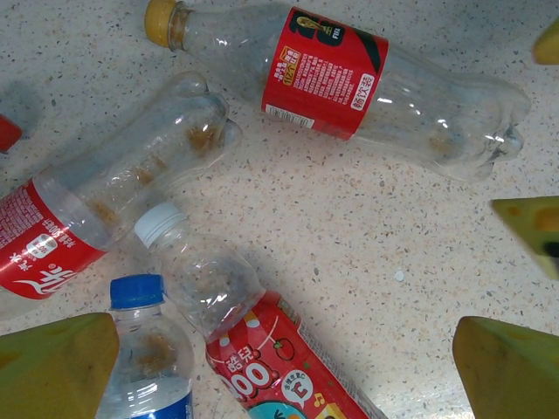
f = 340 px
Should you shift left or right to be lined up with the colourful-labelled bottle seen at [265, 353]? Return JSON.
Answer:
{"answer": "left"}
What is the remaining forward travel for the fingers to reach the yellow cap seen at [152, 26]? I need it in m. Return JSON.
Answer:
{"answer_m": 0.181}
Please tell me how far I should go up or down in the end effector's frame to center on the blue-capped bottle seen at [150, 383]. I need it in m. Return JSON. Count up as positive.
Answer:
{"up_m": -0.096}
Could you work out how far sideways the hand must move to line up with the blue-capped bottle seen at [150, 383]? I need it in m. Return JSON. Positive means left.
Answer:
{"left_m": 0.073}
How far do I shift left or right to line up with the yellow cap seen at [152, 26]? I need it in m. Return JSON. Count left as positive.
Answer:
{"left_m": 0.088}
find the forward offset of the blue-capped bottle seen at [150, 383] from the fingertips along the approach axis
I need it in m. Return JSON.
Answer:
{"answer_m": 0.052}
